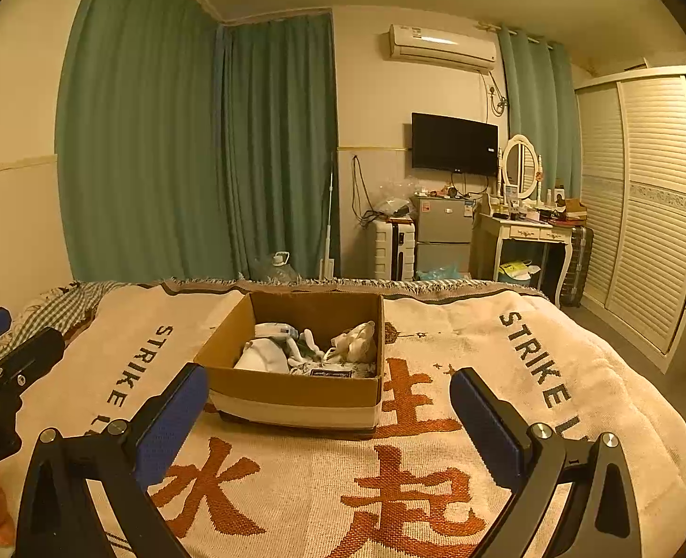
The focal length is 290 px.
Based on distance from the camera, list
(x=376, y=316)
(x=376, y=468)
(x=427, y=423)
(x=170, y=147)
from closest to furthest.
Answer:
1. (x=376, y=468)
2. (x=427, y=423)
3. (x=376, y=316)
4. (x=170, y=147)

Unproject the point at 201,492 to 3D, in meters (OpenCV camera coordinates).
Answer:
(-0.155, 0.238, 0.228)

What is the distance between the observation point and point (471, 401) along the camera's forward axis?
0.297ft

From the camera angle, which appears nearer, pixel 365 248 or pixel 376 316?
pixel 376 316

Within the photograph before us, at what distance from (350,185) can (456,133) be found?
932 millimetres

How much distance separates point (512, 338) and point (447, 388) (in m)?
0.17

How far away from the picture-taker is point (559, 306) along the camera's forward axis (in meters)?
1.90

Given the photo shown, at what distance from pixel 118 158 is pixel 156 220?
16.70 inches

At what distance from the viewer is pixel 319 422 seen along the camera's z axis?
30.9 centimetres

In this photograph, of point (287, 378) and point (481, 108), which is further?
point (481, 108)

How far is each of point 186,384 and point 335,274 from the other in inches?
88.84

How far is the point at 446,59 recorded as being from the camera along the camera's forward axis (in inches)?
65.81

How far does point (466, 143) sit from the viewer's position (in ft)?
6.25

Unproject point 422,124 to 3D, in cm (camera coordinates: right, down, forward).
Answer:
(59.6, -114.2, 187.3)

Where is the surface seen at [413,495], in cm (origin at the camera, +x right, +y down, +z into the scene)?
(7.7, 22.6, 23.6)

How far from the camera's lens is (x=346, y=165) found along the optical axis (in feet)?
6.83

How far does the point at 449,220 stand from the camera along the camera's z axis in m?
1.81

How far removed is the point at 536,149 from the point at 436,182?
3.270ft

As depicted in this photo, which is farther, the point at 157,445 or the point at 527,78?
the point at 527,78

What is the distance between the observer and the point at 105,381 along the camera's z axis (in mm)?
371

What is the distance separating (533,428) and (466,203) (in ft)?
6.45

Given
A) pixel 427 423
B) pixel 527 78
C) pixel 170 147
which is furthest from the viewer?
pixel 527 78

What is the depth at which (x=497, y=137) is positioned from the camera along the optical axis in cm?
186.3
